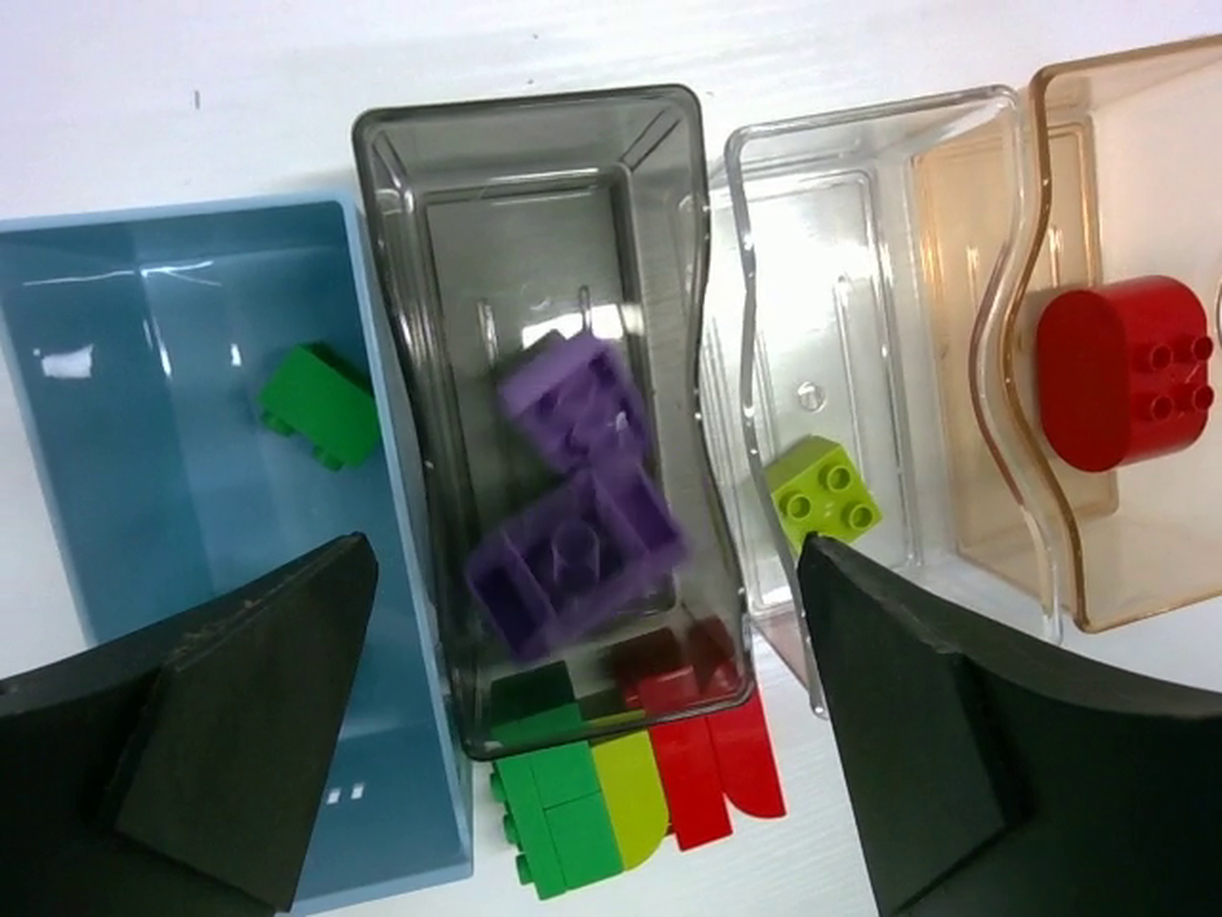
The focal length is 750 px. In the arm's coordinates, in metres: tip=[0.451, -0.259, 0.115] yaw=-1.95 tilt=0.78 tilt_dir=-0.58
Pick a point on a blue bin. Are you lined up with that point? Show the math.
Blue bin: pixel (115, 383)
Going straight down, the gripper lands at: (547, 497)
Error right in the picture ≈ -0.111 m
Error up in the picture ≈ 0.034 m
Picture right, in the arm's axes = (cos(yaw), sin(yaw)) = (cos(-1.95), sin(-1.95)) = (-0.370, -0.929)
Picture up, in the arm's axes = (-sin(yaw), cos(yaw)) = (0.929, -0.370)
Move = error right * picture right + error up * picture up = -0.111 * (-0.370, -0.929) + 0.034 * (0.929, -0.370) = (0.073, 0.091) m
Target = tip + move = (0.451, -0.259) + (0.073, 0.091) = (0.524, -0.168) m
Distance to move = sqrt(0.073^2 + 0.091^2) = 0.117 m
Lined up (within 0.02 m)? 0.117 >= 0.02, so no
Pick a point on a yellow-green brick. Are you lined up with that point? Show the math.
Yellow-green brick: pixel (825, 491)
Going straight down, the gripper lands at: (547, 497)
Error right in the picture ≈ 0.092 m
Error up in the picture ≈ -0.003 m
Picture right, in the arm's axes = (cos(yaw), sin(yaw)) = (cos(-1.95), sin(-1.95)) = (-0.370, -0.929)
Picture up, in the arm's axes = (-sin(yaw), cos(yaw)) = (0.929, -0.370)
Move = error right * picture right + error up * picture up = 0.092 * (-0.370, -0.929) + (-0.003) * (0.929, -0.370) = (-0.037, -0.084) m
Target = tip + move = (0.451, -0.259) + (-0.037, -0.084) = (0.414, -0.343) m
Distance to move = sqrt((-0.037)^2 + (-0.084)^2) = 0.092 m
Lined up (within 0.02 m)? 0.092 >= 0.02, so no
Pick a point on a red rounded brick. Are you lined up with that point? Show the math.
Red rounded brick: pixel (1123, 369)
Going straight down, the gripper lands at: (547, 497)
Error right in the picture ≈ 0.184 m
Error up in the picture ≈ 0.036 m
Picture right, in the arm's axes = (cos(yaw), sin(yaw)) = (cos(-1.95), sin(-1.95)) = (-0.370, -0.929)
Picture up, in the arm's axes = (-sin(yaw), cos(yaw)) = (0.929, -0.370)
Move = error right * picture right + error up * picture up = 0.184 * (-0.370, -0.929) + 0.036 * (0.929, -0.370) = (-0.035, -0.184) m
Target = tip + move = (0.451, -0.259) + (-0.035, -0.184) = (0.416, -0.443) m
Distance to move = sqrt((-0.035)^2 + (-0.184)^2) = 0.187 m
Lined up (within 0.02 m)? 0.187 >= 0.02, so no
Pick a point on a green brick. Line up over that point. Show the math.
Green brick: pixel (319, 404)
Going straight down, the gripper lands at: (547, 497)
Error right in the picture ≈ -0.061 m
Error up in the picture ≈ 0.028 m
Picture right, in the arm's axes = (cos(yaw), sin(yaw)) = (cos(-1.95), sin(-1.95)) = (-0.370, -0.929)
Picture up, in the arm's axes = (-sin(yaw), cos(yaw)) = (0.929, -0.370)
Move = error right * picture right + error up * picture up = -0.061 * (-0.370, -0.929) + 0.028 * (0.929, -0.370) = (0.049, 0.046) m
Target = tip + move = (0.451, -0.259) + (0.049, 0.046) = (0.500, -0.213) m
Distance to move = sqrt(0.049^2 + 0.046^2) = 0.067 m
Lined up before the move (within 0.02 m)? 0.067 >= 0.02, so no
